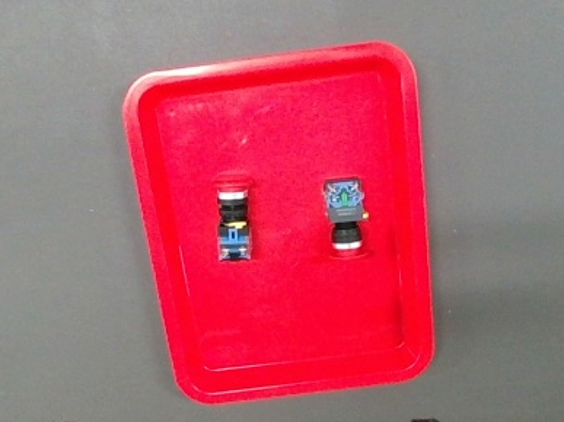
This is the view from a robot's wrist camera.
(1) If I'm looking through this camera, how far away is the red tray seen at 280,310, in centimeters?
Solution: 58.4 centimeters
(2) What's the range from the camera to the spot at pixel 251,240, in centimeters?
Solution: 56.6 centimeters
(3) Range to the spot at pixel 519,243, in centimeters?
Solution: 57.1 centimeters
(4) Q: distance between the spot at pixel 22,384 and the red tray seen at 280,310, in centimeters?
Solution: 29.2 centimeters
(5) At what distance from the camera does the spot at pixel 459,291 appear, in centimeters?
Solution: 58.1 centimeters
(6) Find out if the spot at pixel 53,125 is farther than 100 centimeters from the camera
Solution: no
